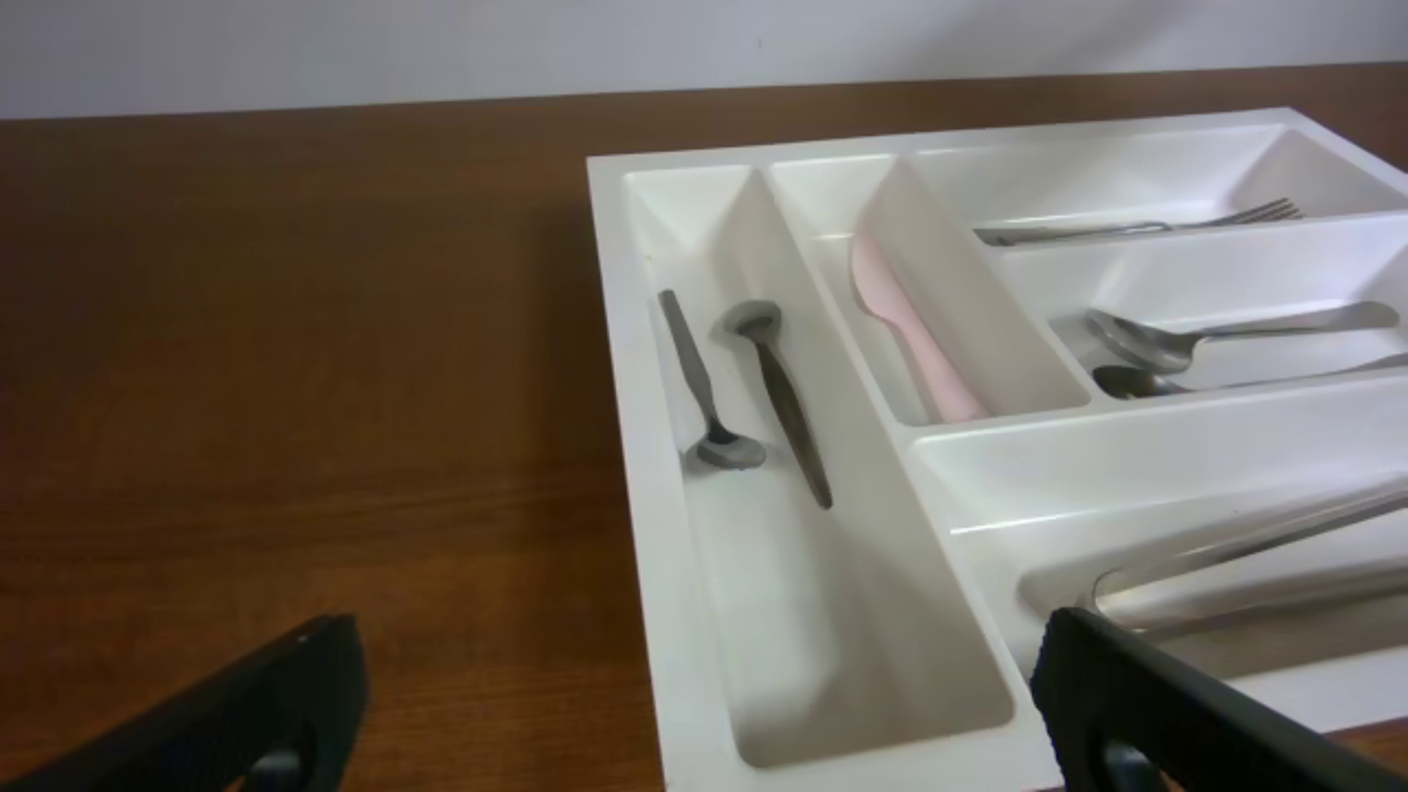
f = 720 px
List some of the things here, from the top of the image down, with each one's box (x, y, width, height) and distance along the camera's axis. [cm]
- white cutlery tray: [590, 110, 818, 680], 25.9 cm
- metal fork: [975, 198, 327, 48], 42.7 cm
- pink plastic knife: [851, 233, 137, 189], 37.9 cm
- metal spoon: [660, 290, 106, 181], 29.1 cm
- metal spoon: [722, 299, 110, 209], 35.0 cm
- metal spoon: [1087, 301, 312, 73], 33.8 cm
- metal spoon: [1091, 352, 317, 48], 32.0 cm

